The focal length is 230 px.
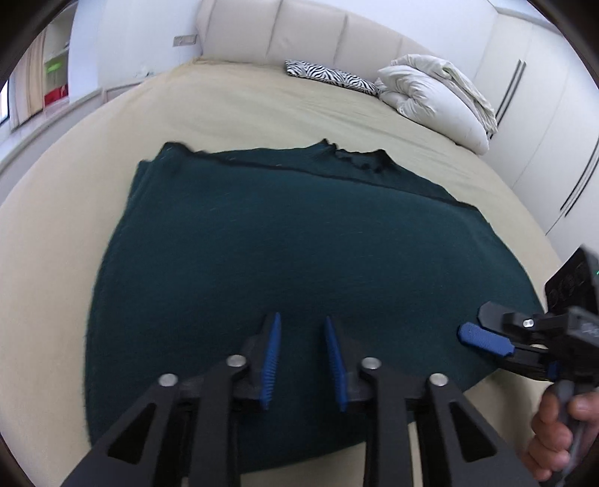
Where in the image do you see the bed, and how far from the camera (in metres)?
(262,109), 0.390 metres

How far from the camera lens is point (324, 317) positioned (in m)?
0.140

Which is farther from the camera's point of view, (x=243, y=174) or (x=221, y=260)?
(x=243, y=174)

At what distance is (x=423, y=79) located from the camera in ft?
2.402

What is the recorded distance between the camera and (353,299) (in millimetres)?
155

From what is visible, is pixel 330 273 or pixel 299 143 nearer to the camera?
pixel 330 273

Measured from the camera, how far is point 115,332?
0.097 m

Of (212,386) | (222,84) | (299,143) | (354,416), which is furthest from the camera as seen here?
(222,84)

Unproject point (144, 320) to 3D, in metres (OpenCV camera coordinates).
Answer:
(-0.091, 0.038, 0.108)

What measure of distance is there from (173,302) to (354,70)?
5.569 feet

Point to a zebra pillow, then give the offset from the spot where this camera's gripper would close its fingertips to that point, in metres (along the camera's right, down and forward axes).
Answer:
(330, 77), offset (0.164, -1.051, 0.883)

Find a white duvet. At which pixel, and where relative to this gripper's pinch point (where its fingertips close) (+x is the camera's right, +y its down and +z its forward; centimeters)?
(434, 101), offset (59.9, -72.6, 59.8)

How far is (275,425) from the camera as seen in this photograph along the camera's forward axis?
0.313 feet

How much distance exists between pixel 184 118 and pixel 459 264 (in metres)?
0.450

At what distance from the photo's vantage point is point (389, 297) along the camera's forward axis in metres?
0.164

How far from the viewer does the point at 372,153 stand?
317mm

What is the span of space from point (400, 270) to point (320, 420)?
0.135 metres

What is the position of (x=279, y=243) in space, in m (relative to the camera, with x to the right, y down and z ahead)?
(-0.015, -0.008, 0.156)

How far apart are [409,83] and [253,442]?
1.279 meters

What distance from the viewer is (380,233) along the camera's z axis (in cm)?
20.4
